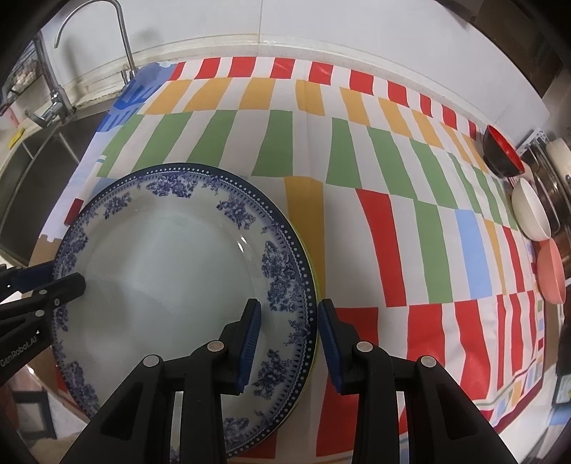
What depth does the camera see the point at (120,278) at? about 12.4 cm
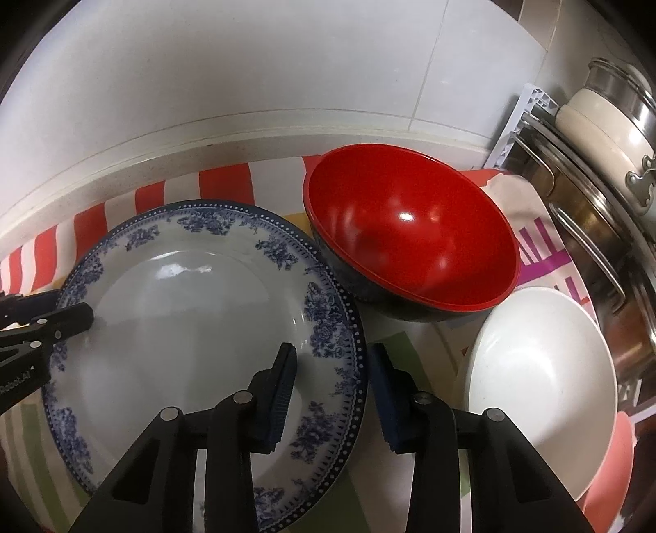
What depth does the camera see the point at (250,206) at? about 16.5 cm
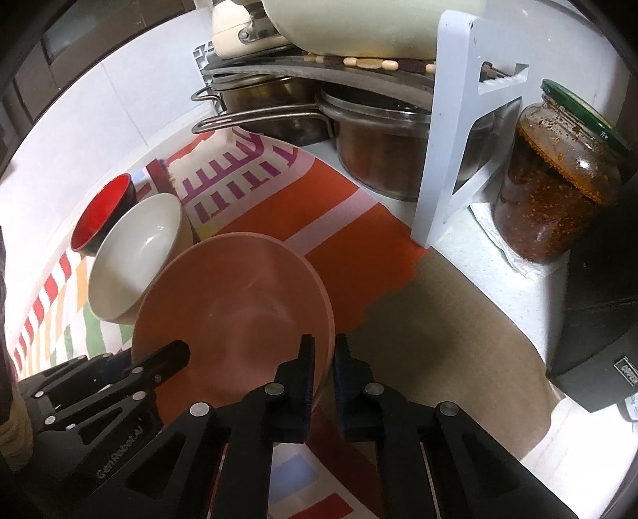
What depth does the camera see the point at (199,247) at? about 14.8 cm
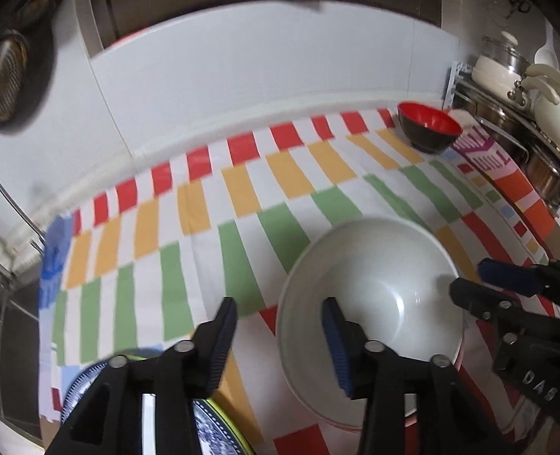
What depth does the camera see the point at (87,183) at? about 32.2 cm
